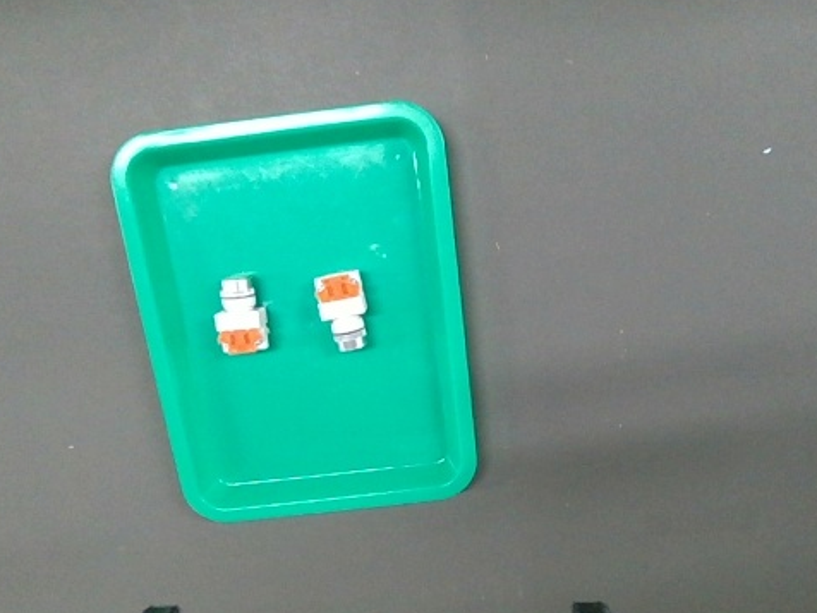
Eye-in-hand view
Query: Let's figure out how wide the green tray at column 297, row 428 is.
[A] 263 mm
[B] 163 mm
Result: A
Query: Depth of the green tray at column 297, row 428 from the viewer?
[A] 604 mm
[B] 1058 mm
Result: A
